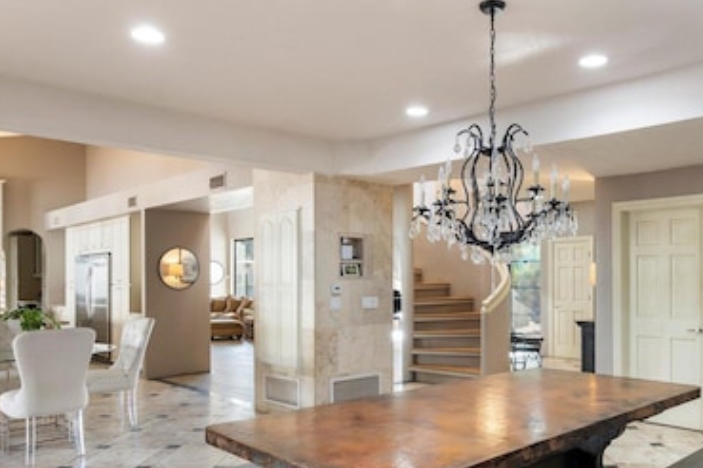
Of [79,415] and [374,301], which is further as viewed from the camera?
[374,301]

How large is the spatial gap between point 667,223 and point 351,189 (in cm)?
295

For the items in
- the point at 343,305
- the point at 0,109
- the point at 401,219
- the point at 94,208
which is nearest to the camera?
the point at 0,109

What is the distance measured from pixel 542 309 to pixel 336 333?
5.21 metres

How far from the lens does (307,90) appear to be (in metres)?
4.26

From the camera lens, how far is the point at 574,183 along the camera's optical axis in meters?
7.63

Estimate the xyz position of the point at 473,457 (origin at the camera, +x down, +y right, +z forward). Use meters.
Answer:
(0.79, 0.43, 2.06)

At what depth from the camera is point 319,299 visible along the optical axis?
18.6 feet

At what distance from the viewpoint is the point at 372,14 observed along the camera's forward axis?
9.89 ft

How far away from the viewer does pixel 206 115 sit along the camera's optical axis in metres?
5.00

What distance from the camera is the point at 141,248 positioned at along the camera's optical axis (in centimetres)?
866

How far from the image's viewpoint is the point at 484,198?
3.11m

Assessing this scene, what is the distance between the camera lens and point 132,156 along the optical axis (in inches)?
404

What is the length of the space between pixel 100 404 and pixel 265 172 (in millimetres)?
3213

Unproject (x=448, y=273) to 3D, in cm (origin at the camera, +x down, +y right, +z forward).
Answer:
(63, 158, 962)

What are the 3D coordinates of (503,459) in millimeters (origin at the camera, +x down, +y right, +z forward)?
(807, 546, 2082)

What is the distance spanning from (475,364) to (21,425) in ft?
15.5

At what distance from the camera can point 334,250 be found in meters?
5.81

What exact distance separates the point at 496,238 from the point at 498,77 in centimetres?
125

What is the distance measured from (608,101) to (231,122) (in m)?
2.95

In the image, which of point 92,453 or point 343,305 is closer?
point 92,453

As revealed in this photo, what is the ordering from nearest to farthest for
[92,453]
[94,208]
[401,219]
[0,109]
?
[0,109] → [92,453] → [401,219] → [94,208]

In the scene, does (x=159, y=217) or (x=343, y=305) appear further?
(x=159, y=217)
